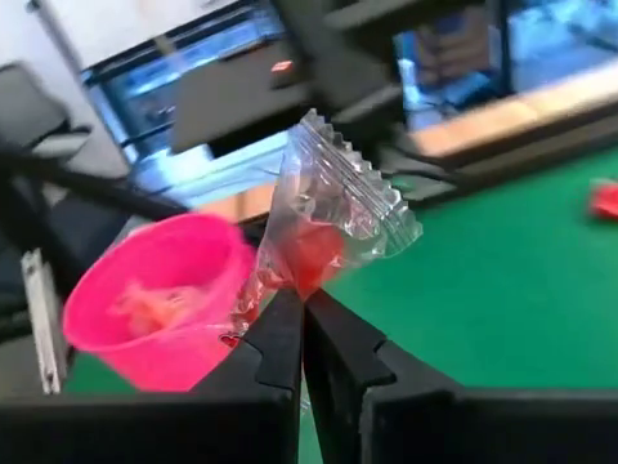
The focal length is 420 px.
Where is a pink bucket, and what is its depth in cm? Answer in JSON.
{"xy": [188, 251], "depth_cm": 37.3}
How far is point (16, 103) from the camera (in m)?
2.713
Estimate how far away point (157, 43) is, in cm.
279.0
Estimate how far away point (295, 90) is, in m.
0.750
